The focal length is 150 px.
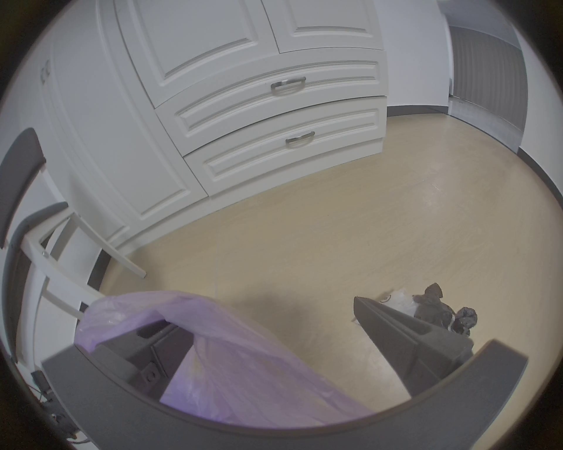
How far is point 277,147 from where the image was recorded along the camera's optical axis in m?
0.495

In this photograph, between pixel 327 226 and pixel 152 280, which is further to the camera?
pixel 152 280

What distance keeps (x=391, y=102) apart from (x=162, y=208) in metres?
1.724

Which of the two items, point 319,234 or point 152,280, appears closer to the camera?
point 319,234

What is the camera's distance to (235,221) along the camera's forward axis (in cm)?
55.3

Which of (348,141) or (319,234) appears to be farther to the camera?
(348,141)

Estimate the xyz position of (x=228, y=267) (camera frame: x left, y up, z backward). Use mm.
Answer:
(153, -123, -422)

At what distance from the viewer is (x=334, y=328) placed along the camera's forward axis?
0.833 feet

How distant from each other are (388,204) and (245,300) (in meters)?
0.487

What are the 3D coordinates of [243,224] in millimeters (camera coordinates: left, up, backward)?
(131, 3, -526)

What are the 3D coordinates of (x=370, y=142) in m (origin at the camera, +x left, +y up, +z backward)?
(-0.389, 0.359, -0.553)

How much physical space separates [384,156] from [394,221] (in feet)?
1.300

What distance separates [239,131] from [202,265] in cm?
44.7

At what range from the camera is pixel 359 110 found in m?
0.443

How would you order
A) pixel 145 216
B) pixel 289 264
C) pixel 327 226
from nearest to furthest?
pixel 289 264 → pixel 327 226 → pixel 145 216

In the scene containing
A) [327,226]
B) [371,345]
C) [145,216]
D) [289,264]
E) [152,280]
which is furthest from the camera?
[145,216]

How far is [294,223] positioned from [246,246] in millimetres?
164

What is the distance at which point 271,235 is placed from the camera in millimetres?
459

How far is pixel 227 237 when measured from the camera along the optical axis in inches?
19.87

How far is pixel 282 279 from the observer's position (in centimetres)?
35.7

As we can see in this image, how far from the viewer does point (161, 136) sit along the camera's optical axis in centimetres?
36.1

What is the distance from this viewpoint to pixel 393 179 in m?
0.469

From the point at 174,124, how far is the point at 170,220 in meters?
0.415
